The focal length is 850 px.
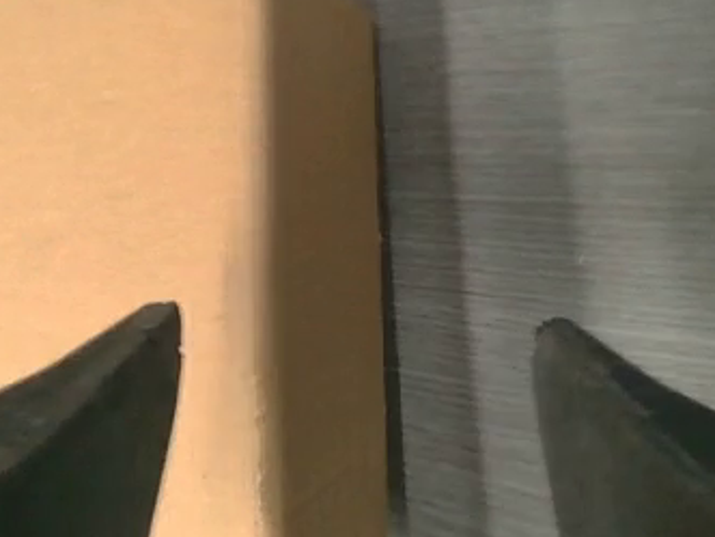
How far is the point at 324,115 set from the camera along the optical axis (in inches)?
7.63

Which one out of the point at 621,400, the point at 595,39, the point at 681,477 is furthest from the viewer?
the point at 595,39

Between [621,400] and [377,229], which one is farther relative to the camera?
[377,229]

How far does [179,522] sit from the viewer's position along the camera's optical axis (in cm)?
18.7

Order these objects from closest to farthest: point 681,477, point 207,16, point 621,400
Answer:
point 681,477 → point 621,400 → point 207,16

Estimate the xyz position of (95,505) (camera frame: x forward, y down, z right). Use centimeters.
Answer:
(10.6, 2.9, -3.2)

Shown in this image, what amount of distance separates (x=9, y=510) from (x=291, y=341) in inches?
4.03

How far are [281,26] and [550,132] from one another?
0.070 meters

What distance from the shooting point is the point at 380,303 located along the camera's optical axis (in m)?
0.227

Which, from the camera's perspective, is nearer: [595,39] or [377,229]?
[595,39]

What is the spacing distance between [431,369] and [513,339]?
0.093 ft

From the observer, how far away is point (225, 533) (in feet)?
0.599

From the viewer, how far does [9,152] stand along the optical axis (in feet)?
0.633

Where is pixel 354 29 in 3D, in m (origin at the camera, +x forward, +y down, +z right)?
(0.209, -0.060, -0.001)

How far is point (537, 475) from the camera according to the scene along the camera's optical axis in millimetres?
224

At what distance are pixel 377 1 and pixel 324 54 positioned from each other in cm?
3.9

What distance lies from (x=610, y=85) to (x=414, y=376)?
0.098 m

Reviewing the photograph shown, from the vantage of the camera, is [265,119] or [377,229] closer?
[265,119]

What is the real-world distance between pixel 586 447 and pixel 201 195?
3.81 inches

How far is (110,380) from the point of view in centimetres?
11.1

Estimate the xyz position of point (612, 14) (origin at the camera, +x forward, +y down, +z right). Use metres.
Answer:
(0.187, -0.057, 0.058)

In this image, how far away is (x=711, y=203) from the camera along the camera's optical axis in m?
0.183

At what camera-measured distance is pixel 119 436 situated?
0.378 feet
